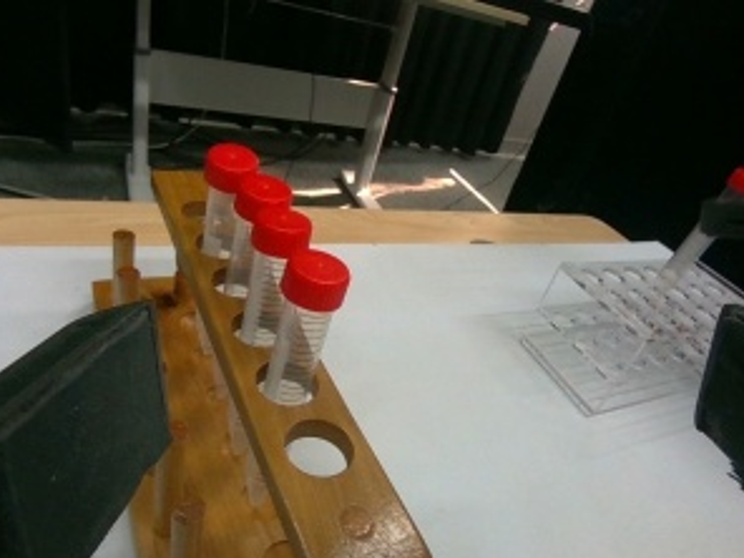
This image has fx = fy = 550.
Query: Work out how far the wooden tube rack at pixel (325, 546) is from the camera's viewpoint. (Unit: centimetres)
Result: 15.0 centimetres
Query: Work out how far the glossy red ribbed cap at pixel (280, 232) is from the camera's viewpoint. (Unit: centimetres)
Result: 18.7 centimetres
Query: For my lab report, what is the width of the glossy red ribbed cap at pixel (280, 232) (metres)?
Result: 0.020 metres
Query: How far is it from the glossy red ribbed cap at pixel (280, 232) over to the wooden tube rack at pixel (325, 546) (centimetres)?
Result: 10.0 centimetres
